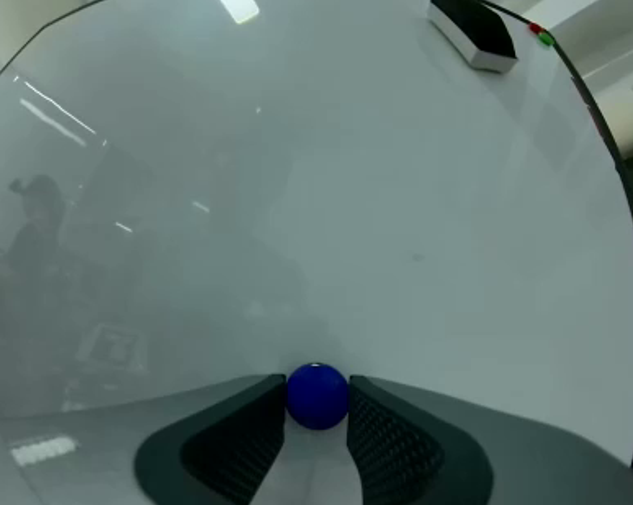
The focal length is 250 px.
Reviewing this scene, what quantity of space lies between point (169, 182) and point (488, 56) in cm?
28.3

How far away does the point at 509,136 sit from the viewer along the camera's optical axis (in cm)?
15.2

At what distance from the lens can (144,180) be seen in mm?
137

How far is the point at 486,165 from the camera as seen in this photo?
143 mm

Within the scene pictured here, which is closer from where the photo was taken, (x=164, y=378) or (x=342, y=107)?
(x=164, y=378)

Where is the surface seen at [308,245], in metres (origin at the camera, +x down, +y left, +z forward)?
(-0.003, 0.004, 0.125)

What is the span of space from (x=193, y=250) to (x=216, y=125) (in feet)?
0.290

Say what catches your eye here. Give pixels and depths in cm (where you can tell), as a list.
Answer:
- small round blue magnet (316,397): 10.2 cm
- black eraser (471,31)

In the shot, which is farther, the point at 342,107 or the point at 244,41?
the point at 244,41

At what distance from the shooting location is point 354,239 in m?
0.126

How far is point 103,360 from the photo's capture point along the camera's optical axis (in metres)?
0.105

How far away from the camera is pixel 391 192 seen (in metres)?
0.135

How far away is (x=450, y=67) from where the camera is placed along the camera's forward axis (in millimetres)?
174

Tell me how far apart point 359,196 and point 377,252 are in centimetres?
3.3

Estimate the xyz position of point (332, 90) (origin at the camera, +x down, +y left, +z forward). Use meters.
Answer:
(-0.116, -0.012, 0.159)

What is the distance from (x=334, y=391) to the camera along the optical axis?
0.338 feet

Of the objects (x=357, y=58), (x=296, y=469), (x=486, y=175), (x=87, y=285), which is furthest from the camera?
(x=357, y=58)

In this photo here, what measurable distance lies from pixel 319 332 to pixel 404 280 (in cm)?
5.0
